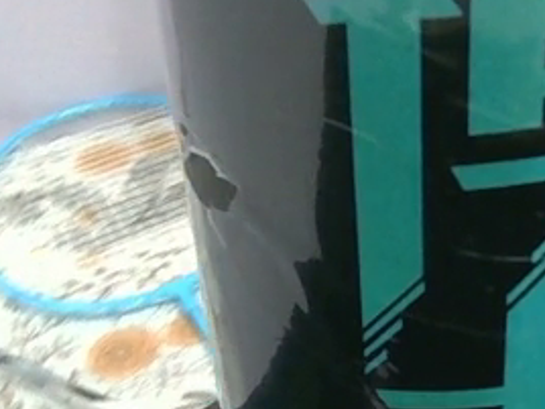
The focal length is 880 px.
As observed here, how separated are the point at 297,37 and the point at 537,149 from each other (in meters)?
0.020

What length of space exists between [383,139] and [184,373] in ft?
1.491

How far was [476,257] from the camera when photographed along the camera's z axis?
70 mm

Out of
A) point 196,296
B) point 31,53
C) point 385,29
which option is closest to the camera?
point 385,29

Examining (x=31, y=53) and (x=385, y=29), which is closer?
(x=385, y=29)

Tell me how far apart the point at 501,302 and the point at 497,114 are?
0.053ft

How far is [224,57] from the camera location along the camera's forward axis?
75 millimetres

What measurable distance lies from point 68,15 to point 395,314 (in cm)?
65.4

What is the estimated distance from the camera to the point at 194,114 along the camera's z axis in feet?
0.269

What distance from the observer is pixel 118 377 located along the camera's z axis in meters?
0.514

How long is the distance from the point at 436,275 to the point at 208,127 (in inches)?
0.93

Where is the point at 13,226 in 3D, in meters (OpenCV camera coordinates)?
(-0.165, 0.017, 0.641)

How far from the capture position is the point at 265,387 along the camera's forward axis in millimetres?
88

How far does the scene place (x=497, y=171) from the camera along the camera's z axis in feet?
0.219

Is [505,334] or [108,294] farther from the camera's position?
[108,294]

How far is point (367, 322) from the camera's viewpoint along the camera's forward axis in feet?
0.248

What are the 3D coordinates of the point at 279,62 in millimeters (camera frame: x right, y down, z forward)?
(1, -11, 70)

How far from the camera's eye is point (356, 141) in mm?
69

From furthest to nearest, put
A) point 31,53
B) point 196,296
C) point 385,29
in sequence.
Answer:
point 31,53
point 196,296
point 385,29

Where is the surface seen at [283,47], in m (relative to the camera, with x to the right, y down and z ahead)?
(0.001, -0.012, 0.070)

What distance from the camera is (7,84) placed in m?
0.723
